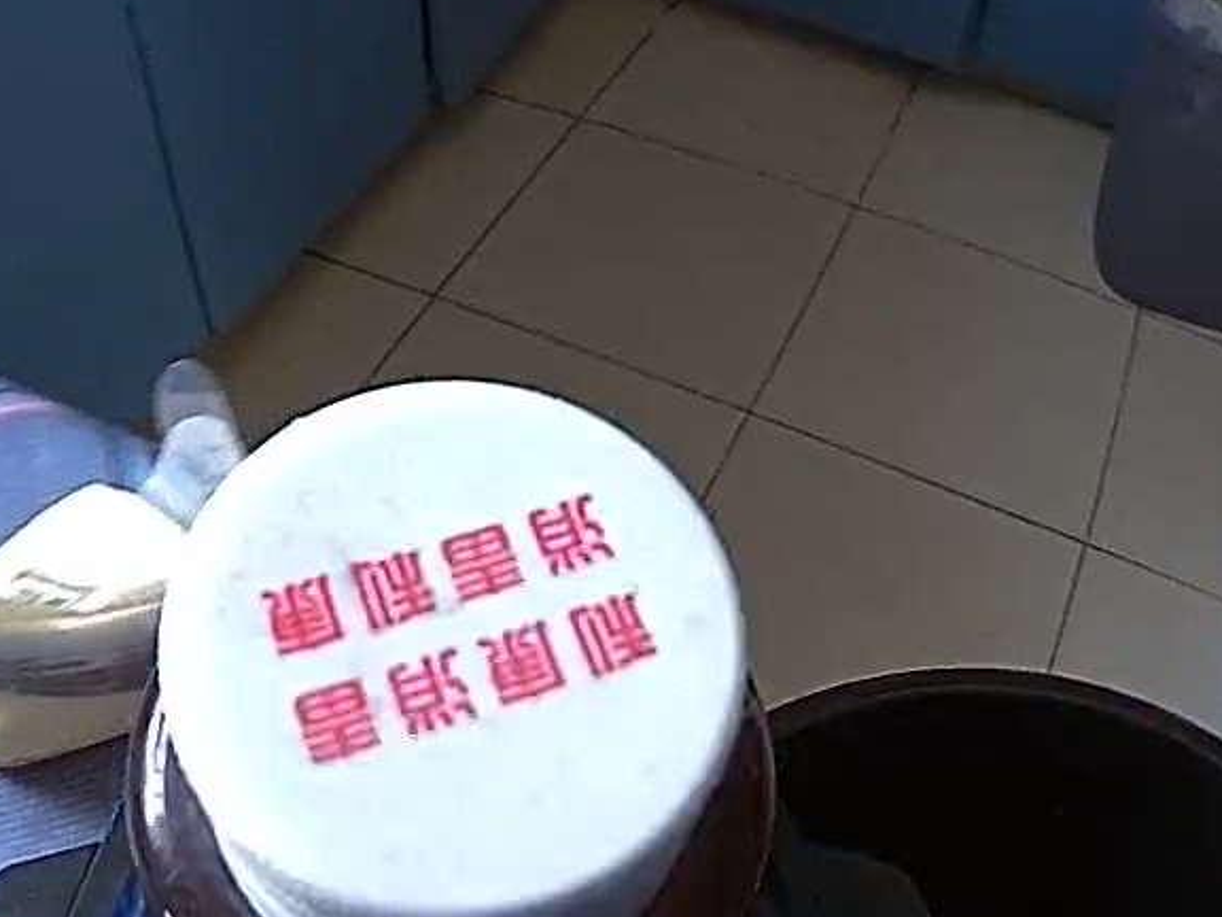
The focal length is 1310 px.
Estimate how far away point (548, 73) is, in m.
1.360
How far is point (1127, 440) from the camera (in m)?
1.012
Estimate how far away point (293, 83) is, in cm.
102.9
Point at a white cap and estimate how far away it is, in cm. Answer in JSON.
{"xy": [446, 629], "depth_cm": 6.4}
